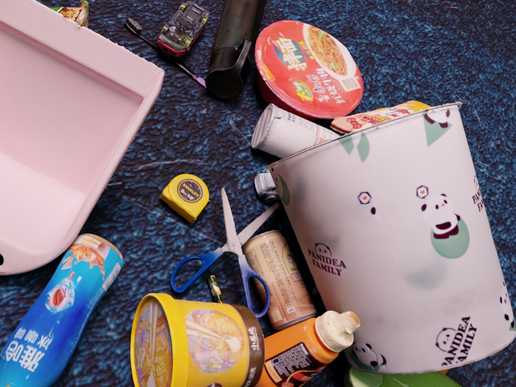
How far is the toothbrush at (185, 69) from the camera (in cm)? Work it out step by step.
Edges: (125, 20), (205, 85)
Real size across the view ≈ 16.2 cm
Size in pixels = √((205 - 125)² + (85 - 20)²) = 103 px
Focal length ≈ 490 px
Depth = focal length · real size / size in pixels = 490 · 16.2 / 103 = 77.1 cm
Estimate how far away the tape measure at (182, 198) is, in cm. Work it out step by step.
Edges: (170, 181), (204, 208)
Real size across the view ≈ 5.8 cm
Size in pixels = √((204 - 170)² + (208 - 181)²) = 43 px
Depth = focal length · real size / size in pixels = 490 · 5.8 / 43 = 66.1 cm
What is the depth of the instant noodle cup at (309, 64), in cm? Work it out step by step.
Edges: (257, 78), (362, 78)
Real size across the view ≈ 17.2 cm
Size in pixels = 362 - 257 = 105 px
Depth = focal length · real size / size in pixels = 490 · 17.2 / 105 = 80.3 cm
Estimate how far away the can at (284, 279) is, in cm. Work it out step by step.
Edges: (260, 233), (296, 323)
Real size across the view ≈ 12.3 cm
Size in pixels = √((296 - 260)² + (323 - 233)²) = 97 px
Depth = focal length · real size / size in pixels = 490 · 12.3 / 97 = 62.1 cm
